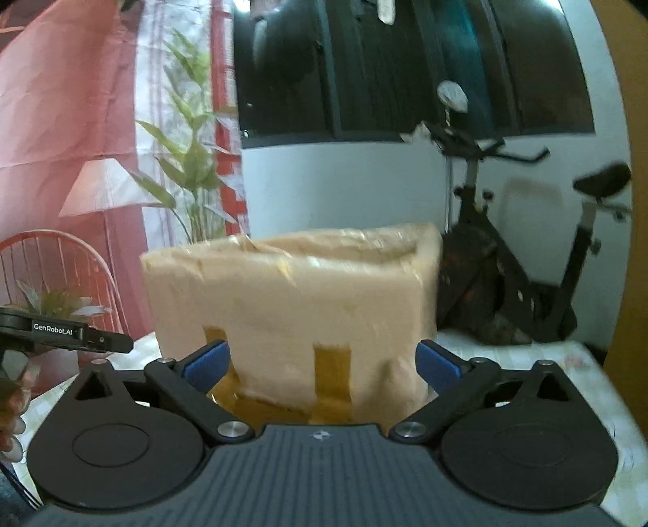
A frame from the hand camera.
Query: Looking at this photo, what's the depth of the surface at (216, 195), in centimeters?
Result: 84.5 centimeters
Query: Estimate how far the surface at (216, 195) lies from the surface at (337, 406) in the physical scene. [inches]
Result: 30.7 inches
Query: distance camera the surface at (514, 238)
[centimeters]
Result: 124.3 centimeters
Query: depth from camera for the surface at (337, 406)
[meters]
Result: 0.214 meters
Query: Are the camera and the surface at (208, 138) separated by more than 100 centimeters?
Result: No
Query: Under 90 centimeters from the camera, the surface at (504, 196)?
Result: No
